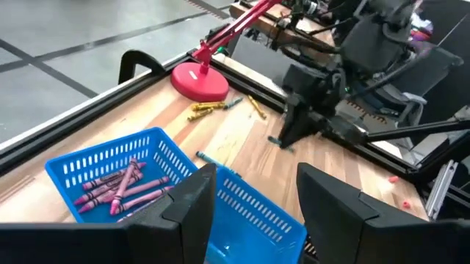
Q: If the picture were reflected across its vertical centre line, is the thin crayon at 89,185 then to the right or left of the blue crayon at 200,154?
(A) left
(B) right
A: (B)
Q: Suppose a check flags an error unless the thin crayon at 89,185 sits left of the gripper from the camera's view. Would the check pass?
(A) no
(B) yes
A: (B)
